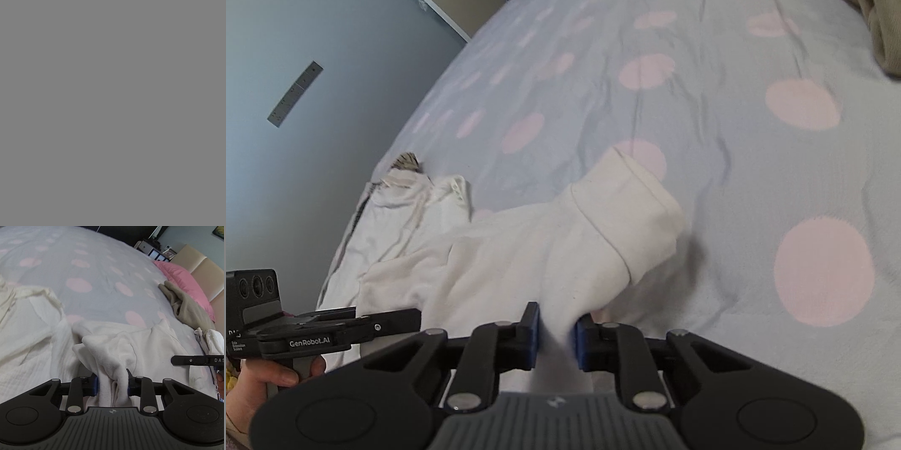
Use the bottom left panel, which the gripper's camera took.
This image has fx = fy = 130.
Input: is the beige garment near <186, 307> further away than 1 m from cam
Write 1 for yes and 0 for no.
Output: 0
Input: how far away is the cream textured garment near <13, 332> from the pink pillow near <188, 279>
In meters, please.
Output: about 1.274 m
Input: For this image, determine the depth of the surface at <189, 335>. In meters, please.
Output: about 0.513 m
